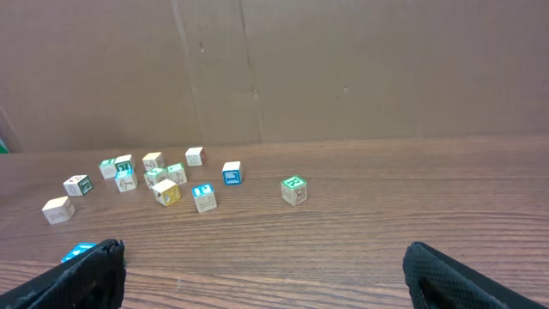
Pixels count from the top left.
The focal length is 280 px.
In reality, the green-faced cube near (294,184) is 3.5 cm wide.
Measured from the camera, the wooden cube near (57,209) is 44.8 cm away.
